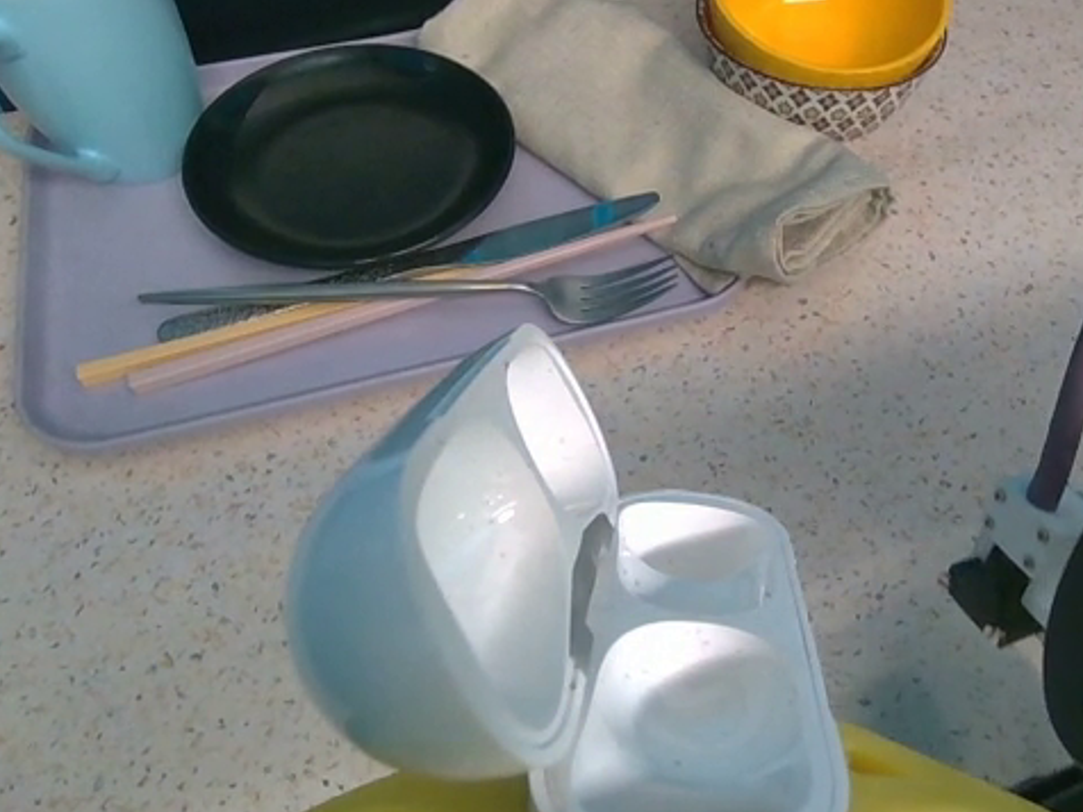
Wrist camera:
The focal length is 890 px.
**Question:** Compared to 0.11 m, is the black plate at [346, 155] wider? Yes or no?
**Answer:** Yes.

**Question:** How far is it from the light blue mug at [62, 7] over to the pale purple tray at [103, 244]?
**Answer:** Approximately 0.098 m.

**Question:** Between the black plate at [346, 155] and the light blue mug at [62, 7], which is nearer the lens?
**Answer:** The light blue mug.

